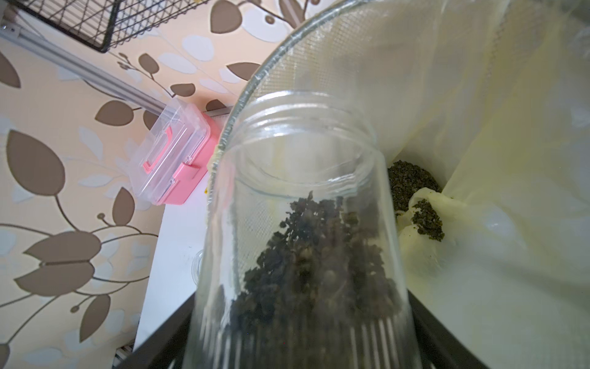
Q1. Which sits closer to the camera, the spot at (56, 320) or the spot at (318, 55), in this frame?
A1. That's the spot at (318, 55).

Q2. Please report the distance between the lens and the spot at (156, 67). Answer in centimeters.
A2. About 54.1 centimetres from the camera.

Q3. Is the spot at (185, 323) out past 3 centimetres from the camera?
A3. yes

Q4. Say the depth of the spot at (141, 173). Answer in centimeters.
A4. The depth is 58.3 centimetres.

